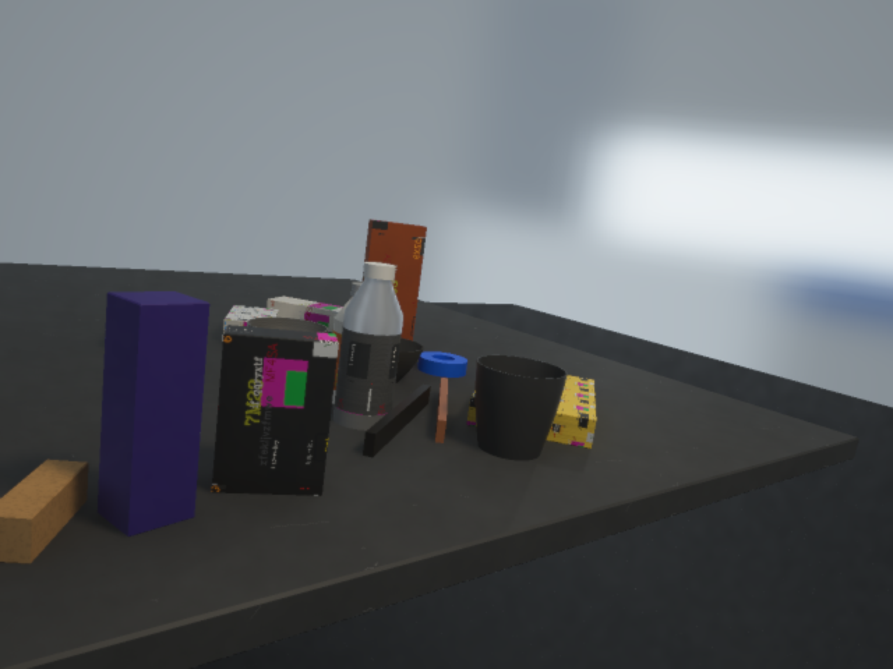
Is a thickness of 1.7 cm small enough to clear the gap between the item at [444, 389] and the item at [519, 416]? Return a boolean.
true
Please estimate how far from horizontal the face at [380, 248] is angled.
90 deg
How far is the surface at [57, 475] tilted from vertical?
90 deg
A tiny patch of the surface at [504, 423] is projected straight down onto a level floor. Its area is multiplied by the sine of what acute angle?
10 deg
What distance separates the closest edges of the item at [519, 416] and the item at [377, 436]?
7.0 cm
